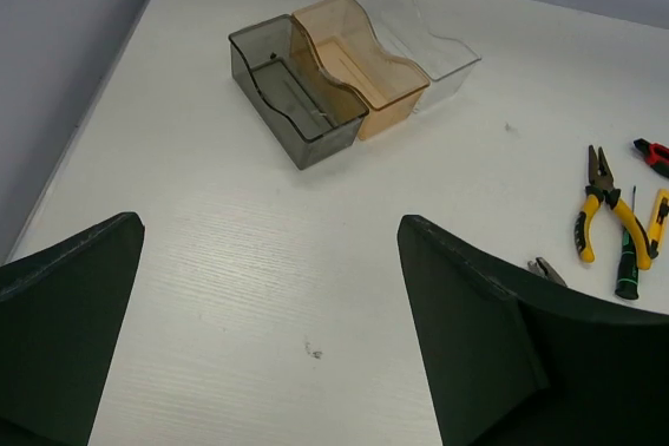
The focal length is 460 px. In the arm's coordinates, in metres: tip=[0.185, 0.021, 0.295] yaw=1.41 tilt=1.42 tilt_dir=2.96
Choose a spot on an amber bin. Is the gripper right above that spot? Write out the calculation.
Amber bin: at (387, 80)
Spot straight below the gripper: (248, 360)
Offset right in the image ≈ 0.150 m
Offset up in the image ≈ 0.309 m
Image right, in the arm's axes = (cos(yaw), sin(yaw)) = (cos(1.41), sin(1.41)) = (0.160, 0.987)
Image up, in the arm's axes = (-sin(yaw), cos(yaw)) = (-0.987, 0.160)
Move = offset right × image right + offset up × image up = 0.150 × (0.160, 0.987) + 0.309 × (-0.987, 0.160) = (-0.281, 0.197) m
Target = tip + move = (0.185, 0.021) + (-0.281, 0.197) = (-0.096, 0.218) m
Distance to move = √((-0.281)² + 0.197²) = 0.343 m
Lined up (within 0.02 m)? 0.343 ≥ 0.02, so no
